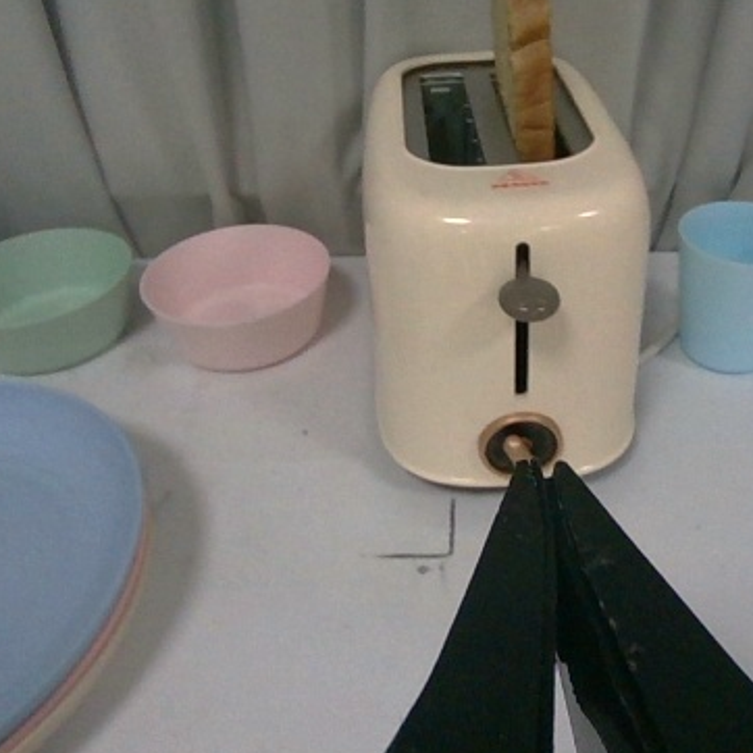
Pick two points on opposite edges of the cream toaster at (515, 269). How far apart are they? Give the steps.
Actual size ~ 12.2 cm
Edges: (369, 269), (643, 269)
Size in the image = 643 - 369 = 274 px
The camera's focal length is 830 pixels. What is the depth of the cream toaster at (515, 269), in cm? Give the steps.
Depth = focal length * actual size / size in the image = 830 * 12.2 / 274 = 37.0 cm
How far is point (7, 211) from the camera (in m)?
0.580
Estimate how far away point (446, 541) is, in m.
0.393
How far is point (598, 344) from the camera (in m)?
0.369
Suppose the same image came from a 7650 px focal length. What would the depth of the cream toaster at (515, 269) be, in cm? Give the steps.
Depth = focal length * actual size / size in the image = 7650 * 12.2 / 274 = 340.6 cm
